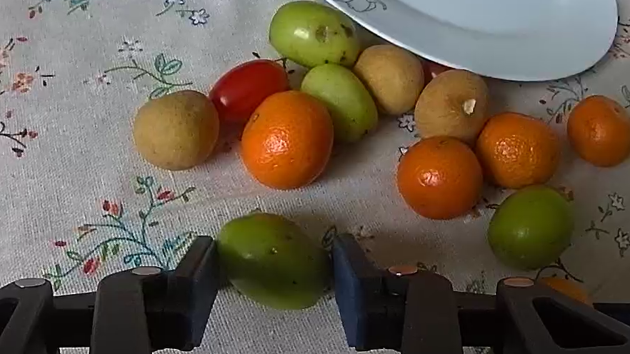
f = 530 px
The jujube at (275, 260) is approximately 3.6 cm in width.
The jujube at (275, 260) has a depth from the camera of 15.0 cm.
